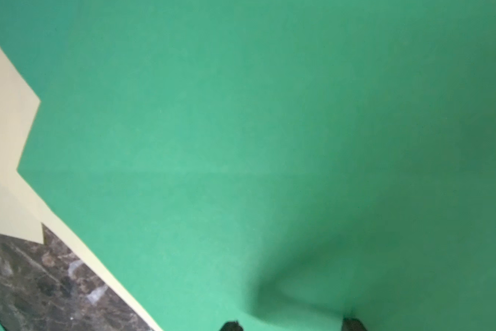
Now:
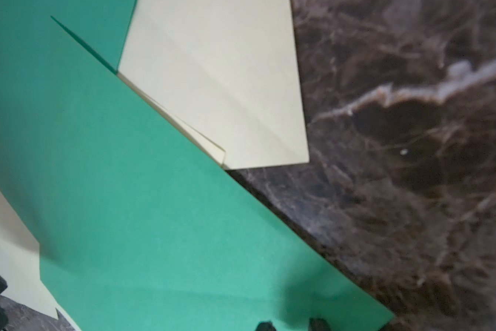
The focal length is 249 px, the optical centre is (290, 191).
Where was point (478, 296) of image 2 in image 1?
out of view
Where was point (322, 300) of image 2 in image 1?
moved
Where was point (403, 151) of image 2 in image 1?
moved
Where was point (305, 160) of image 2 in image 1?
moved
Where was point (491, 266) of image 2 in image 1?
out of view
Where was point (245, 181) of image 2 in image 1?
moved
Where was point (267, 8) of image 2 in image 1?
out of view
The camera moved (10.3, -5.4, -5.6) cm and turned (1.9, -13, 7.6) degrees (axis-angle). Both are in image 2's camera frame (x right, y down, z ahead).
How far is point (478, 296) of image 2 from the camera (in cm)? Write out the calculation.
In image 1: out of view, so can't triangulate
Estimated depth ≈ 7.1 cm
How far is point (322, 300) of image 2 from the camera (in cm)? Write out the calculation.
In image 1: it moved, so can't triangulate
Estimated depth ≈ 9.2 cm
